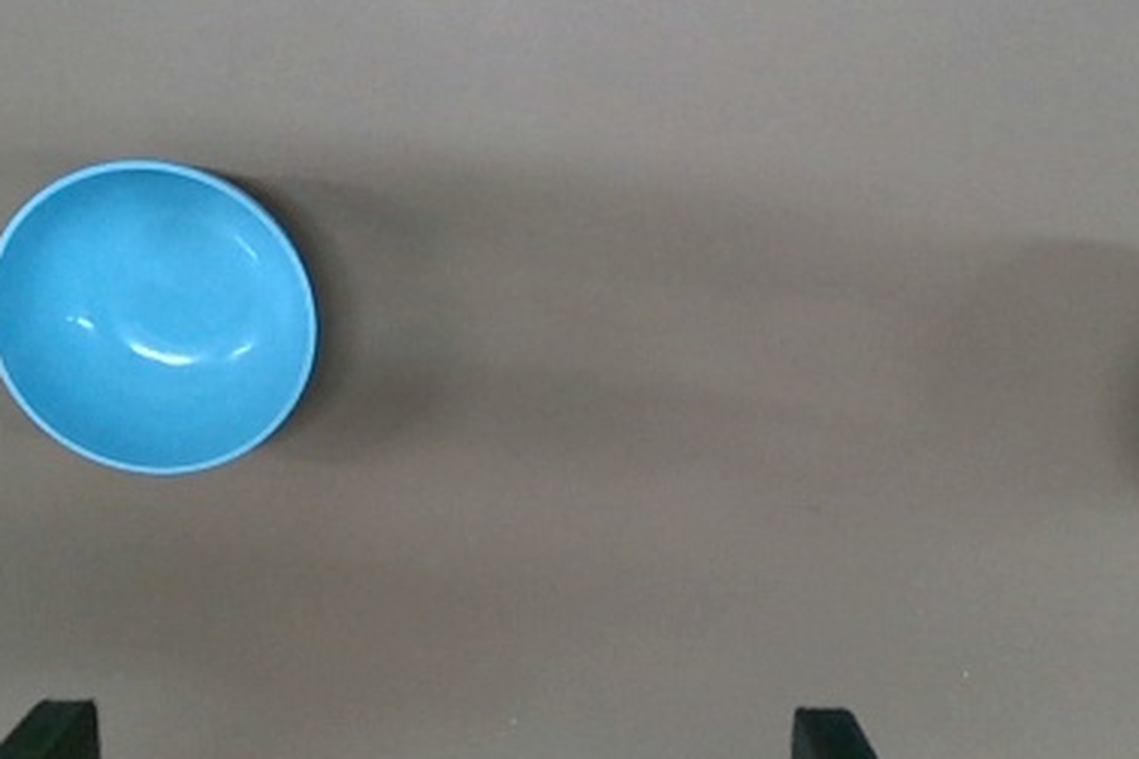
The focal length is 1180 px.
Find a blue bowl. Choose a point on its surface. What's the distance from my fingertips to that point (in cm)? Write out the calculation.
Where the fingertips would meet: at (452, 731), depth ≈ 16.4 cm
Blue bowl: at (149, 306), depth ≈ 52.5 cm
Forward = object depth - fingertip depth = 52.5 - 16.4 = 36.1 cm
Right of the fingertips ≈ -15.8 cm
Down from the fingertips ≈ -5.4 cm
Straight-line distance = √(forward² + right² + down²) = √(36.1² + (-15.8)² + (-5.4)²) = 39.8 cm
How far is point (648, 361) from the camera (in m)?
0.551
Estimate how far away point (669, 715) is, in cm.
60.3
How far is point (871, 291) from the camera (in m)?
0.546
